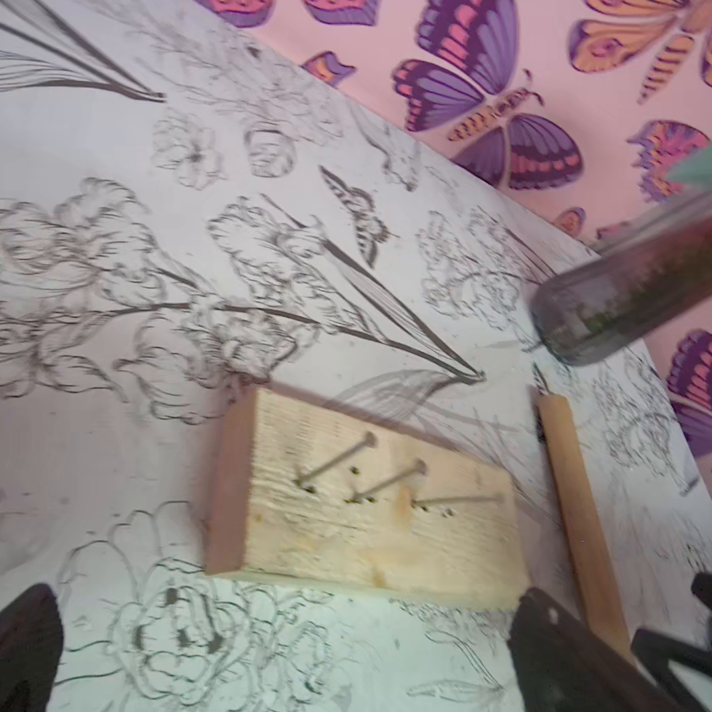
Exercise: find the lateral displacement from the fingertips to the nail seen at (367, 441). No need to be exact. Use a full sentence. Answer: The sideways correction needed to align the end effector with the nail seen at (367, 441) is 4 cm to the right.
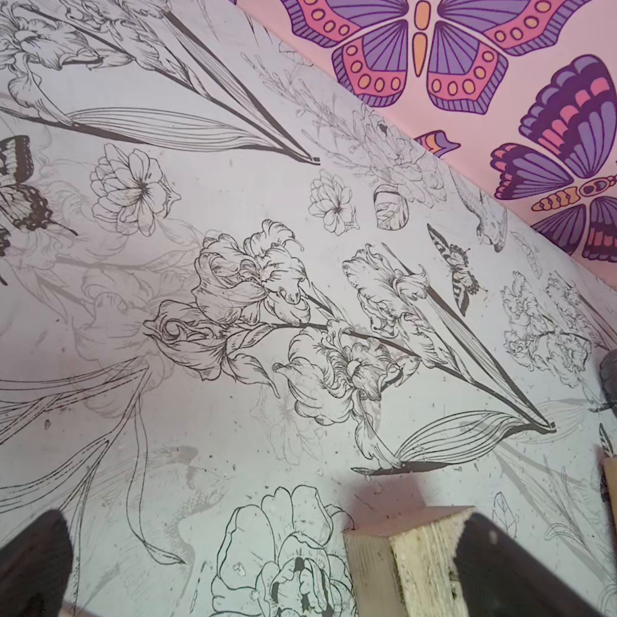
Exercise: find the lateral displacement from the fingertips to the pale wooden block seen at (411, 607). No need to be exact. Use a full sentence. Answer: The sideways correction needed to align the end effector with the pale wooden block seen at (411, 607) is 7 cm to the right.
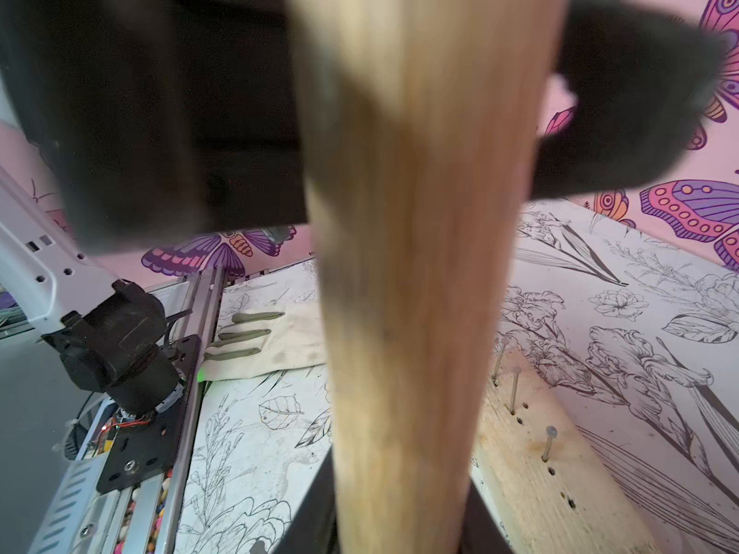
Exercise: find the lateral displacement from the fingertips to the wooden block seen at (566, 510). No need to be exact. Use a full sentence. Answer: The sideways correction needed to align the end effector with the wooden block seen at (566, 510) is 12 cm to the right.
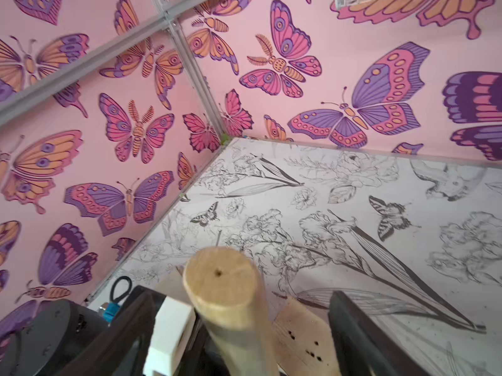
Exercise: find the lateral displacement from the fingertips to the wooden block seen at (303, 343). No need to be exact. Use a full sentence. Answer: The sideways correction needed to align the end effector with the wooden block seen at (303, 343) is 8 cm to the right.
